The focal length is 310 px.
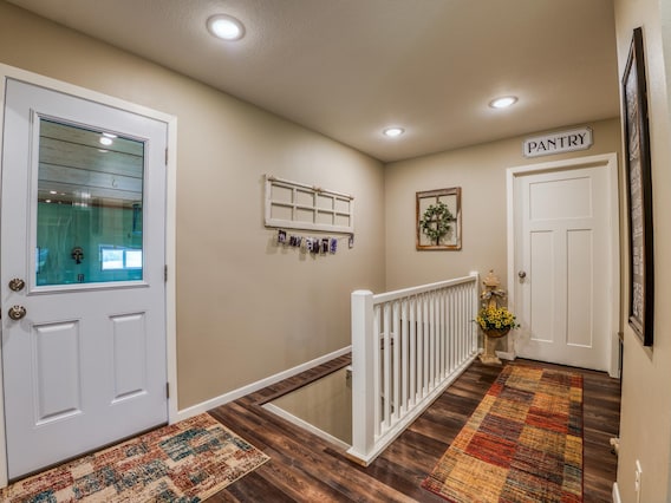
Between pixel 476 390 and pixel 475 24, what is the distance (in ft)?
8.71

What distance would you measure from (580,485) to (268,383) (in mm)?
2115

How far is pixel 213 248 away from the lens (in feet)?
7.62

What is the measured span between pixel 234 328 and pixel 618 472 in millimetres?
2373

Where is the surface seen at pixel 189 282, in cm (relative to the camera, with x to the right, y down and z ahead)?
(-106, 23, 218)

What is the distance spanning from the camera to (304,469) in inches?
65.7

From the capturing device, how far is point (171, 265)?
2.08 meters

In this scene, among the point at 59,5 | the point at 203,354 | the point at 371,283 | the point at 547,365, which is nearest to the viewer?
the point at 59,5

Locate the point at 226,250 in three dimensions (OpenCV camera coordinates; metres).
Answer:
(-0.88, 0.00, 2.41)

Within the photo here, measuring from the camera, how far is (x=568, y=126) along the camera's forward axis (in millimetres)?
3215

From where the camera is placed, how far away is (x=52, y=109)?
1604mm

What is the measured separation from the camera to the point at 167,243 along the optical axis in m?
2.06

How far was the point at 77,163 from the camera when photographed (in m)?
1.72

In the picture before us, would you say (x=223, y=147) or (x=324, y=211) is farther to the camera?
(x=324, y=211)

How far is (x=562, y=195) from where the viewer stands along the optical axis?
3.29 meters

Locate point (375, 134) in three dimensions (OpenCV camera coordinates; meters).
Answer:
(0.41, -1.26, 3.34)

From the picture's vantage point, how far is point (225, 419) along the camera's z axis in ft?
6.99

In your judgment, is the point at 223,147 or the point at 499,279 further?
the point at 499,279

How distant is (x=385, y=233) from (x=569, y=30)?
9.32 ft

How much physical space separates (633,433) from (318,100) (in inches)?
106

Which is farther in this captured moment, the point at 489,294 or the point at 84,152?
the point at 489,294

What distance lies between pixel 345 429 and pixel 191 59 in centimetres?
335

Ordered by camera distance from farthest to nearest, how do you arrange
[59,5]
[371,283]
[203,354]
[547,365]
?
[371,283] > [547,365] > [203,354] > [59,5]
